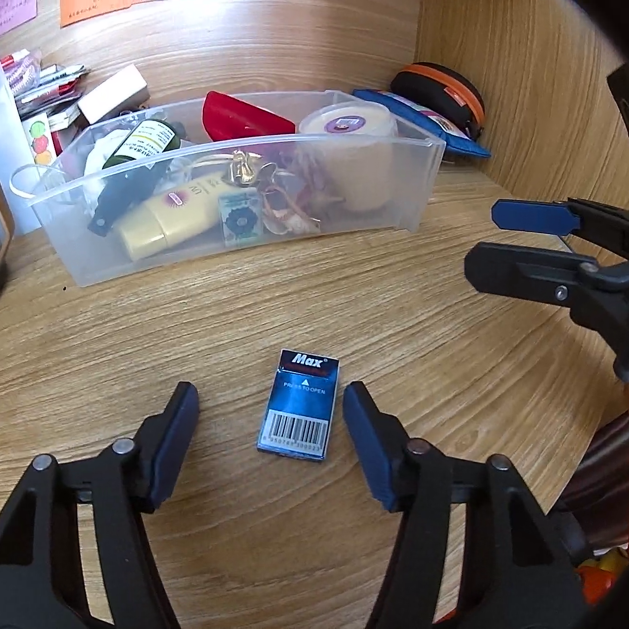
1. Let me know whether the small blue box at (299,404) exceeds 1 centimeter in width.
yes
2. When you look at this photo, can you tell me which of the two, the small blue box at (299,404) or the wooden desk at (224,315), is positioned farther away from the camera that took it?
the wooden desk
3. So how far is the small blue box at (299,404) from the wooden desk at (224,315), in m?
about 0.065 meters
